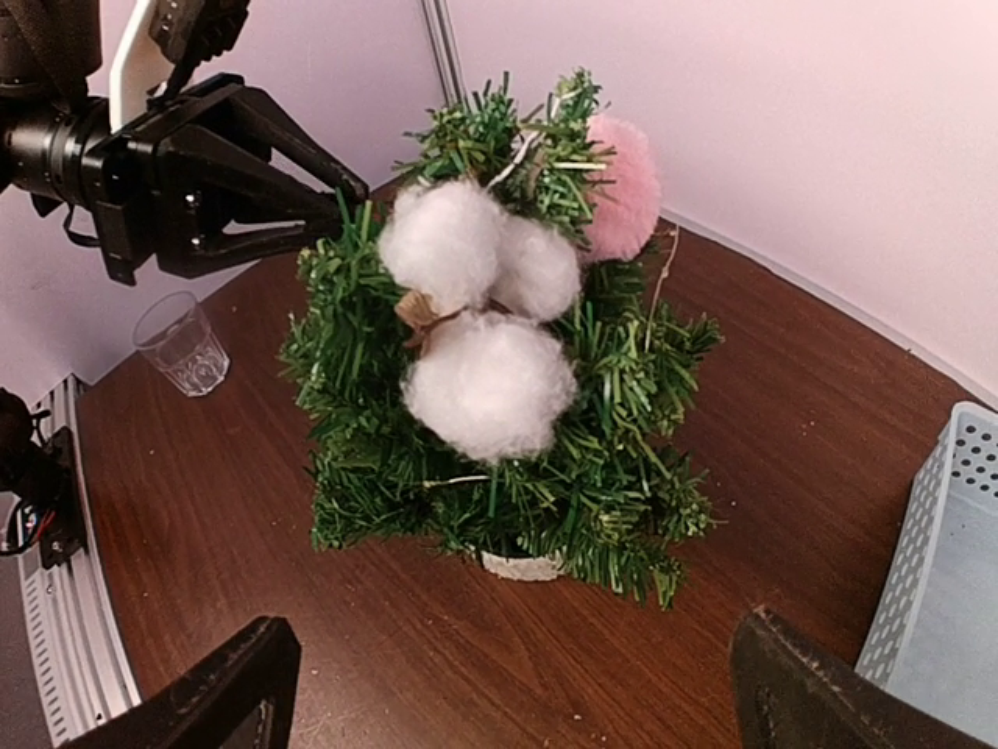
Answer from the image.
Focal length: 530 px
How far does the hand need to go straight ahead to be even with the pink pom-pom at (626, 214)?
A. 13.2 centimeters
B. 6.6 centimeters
A
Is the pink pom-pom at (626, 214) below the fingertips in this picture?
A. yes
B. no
B
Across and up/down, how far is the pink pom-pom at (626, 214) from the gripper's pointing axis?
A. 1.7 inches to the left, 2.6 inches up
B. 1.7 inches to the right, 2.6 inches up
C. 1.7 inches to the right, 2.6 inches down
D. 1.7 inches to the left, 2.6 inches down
B
